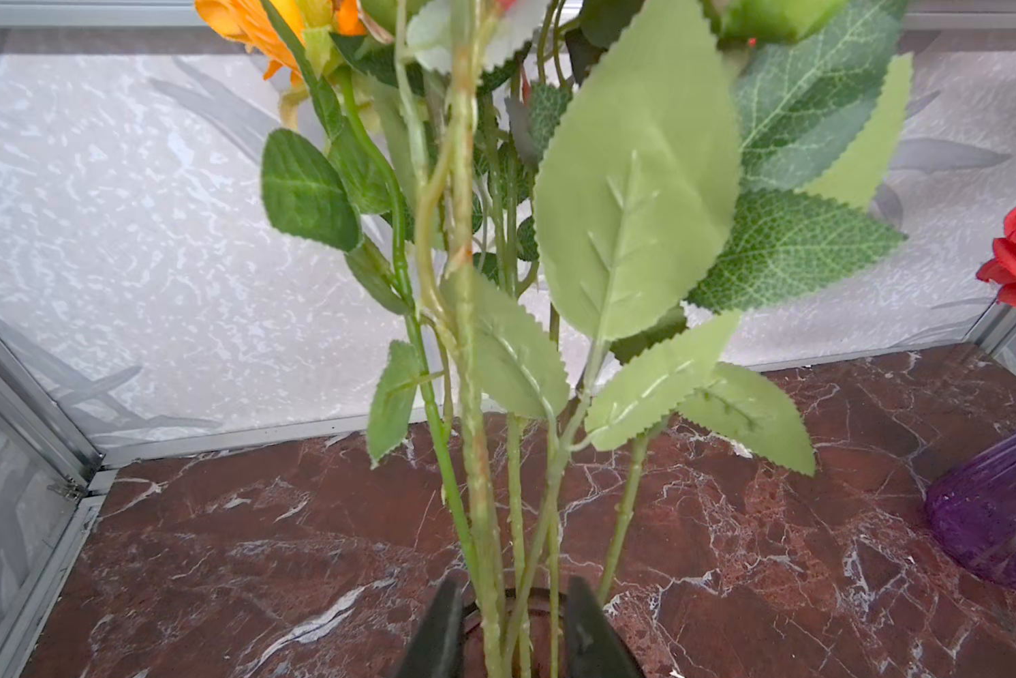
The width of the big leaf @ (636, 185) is 39 mm.
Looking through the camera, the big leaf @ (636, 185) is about 93 mm away.
